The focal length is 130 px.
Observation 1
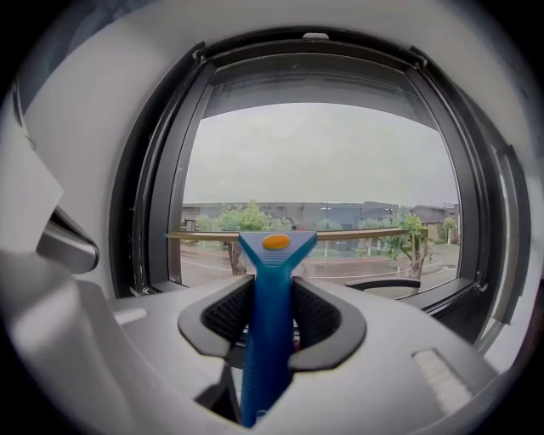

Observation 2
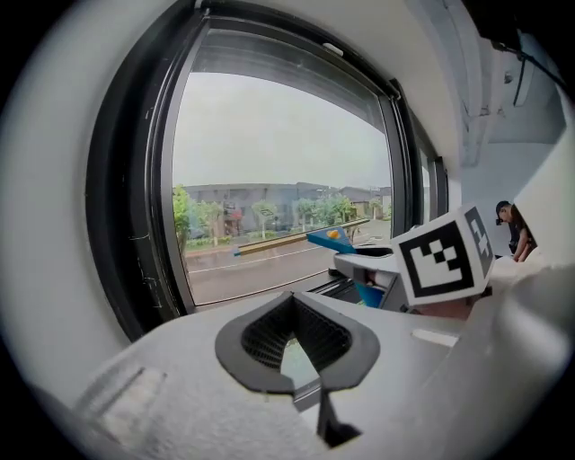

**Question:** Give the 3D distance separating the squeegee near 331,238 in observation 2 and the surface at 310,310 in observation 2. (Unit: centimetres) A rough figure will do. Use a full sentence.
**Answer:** As the crow flies, the squeegee near 331,238 in observation 2 to the surface at 310,310 in observation 2 is 17 centimetres.

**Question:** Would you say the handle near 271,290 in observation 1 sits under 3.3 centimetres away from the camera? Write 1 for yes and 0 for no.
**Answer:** 0

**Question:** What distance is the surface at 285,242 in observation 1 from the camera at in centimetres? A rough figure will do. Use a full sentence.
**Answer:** The camera sees the surface at 285,242 in observation 1 at a depth of 10 centimetres.

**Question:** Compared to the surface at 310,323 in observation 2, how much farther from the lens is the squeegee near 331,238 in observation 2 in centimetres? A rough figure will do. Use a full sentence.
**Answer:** The depth of the squeegee near 331,238 in observation 2 minus the depth of the surface at 310,323 in observation 2 comes out to 16 centimetres.

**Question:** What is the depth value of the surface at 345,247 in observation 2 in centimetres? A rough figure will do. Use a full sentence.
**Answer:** The camera sees the surface at 345,247 in observation 2 at a depth of 21 centimetres.

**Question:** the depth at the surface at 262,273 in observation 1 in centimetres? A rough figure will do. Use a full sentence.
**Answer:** In camera coordinates, the surface at 262,273 in observation 1 has a depth of 8 centimetres.

